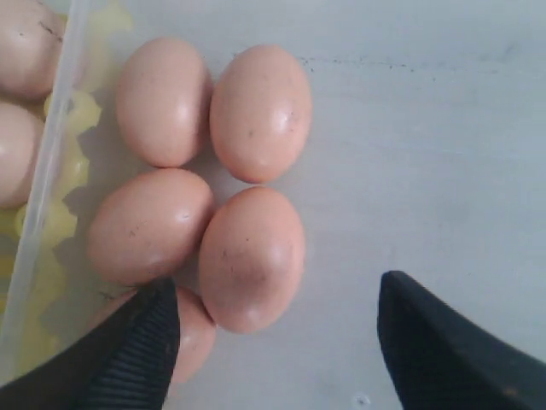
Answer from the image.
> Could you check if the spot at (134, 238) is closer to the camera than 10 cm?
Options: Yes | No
No
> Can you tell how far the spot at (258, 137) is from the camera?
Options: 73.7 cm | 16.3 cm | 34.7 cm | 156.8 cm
16.3 cm
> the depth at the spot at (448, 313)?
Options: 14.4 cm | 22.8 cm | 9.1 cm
9.1 cm
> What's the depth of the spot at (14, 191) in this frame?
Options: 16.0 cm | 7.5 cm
16.0 cm
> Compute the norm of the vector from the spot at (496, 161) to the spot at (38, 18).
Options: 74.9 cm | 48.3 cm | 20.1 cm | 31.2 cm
20.1 cm
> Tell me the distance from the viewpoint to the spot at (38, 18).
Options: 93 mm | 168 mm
168 mm
